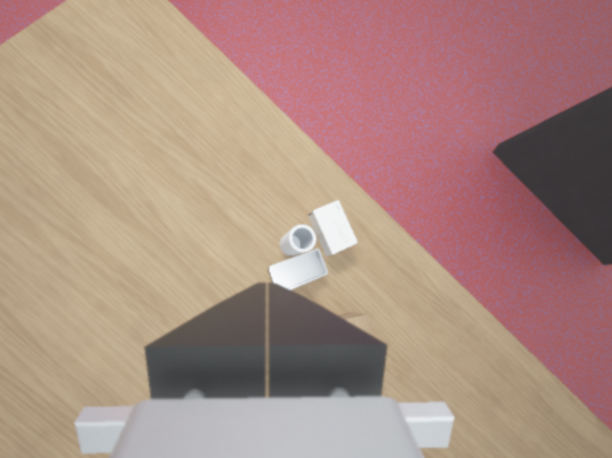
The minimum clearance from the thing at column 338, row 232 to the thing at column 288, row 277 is 1.0 cm.
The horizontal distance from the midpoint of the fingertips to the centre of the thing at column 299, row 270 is 10.1 cm.
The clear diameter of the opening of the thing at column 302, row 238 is 2.5 cm.
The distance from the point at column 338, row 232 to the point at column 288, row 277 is 8.3 cm.
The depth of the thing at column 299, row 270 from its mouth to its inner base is 1.2 cm.
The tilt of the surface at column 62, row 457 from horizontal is 0 degrees.
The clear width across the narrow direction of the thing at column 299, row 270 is 3.0 cm.
